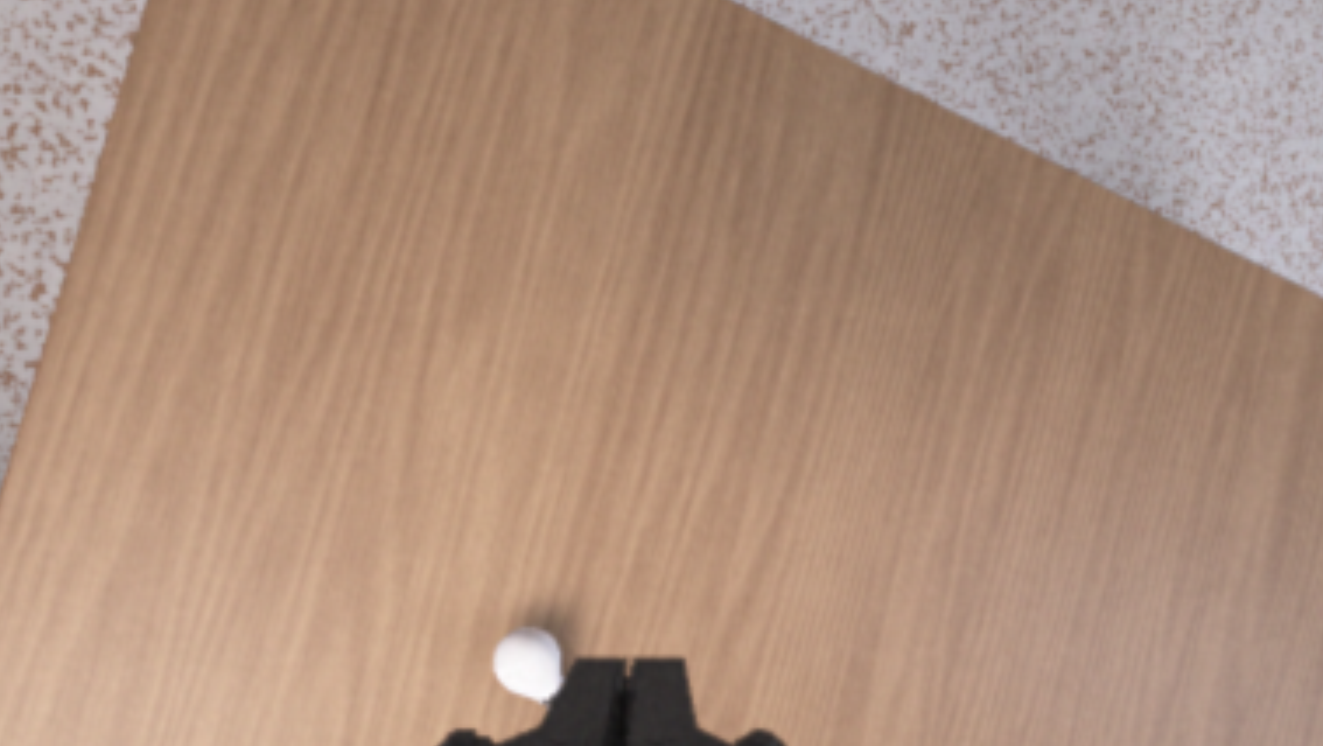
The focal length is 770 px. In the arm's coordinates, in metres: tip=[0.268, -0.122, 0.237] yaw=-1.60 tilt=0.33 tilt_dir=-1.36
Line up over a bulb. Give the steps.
Bulb: at (530, 663)
Spot straight below the gripper: (527, 567)
Error right in the image ≈ -0.002 m
Error up in the image ≈ -0.033 m
Image right, in the arm's axes = (cos(yaw), sin(yaw)) = (cos(-1.60), sin(-1.60)) = (-0.029, -1.000)
Image up, in the arm's axes = (-sin(yaw), cos(yaw)) = (1.000, -0.029)
Move = error right × image right + error up × image up = -0.002 × (-0.029, -1.000) + (-0.033) × (1.000, -0.029) = (-0.033, 0.003) m
New position = tip + move = (0.268, -0.122) + (-0.033, 0.003) = (0.235, -0.119) m
Length of the move = √((-0.033)² + 0.003²) = 0.033 m
Lined up to begin with (within 0.02 m)? 0.033 ≥ 0.02, so no
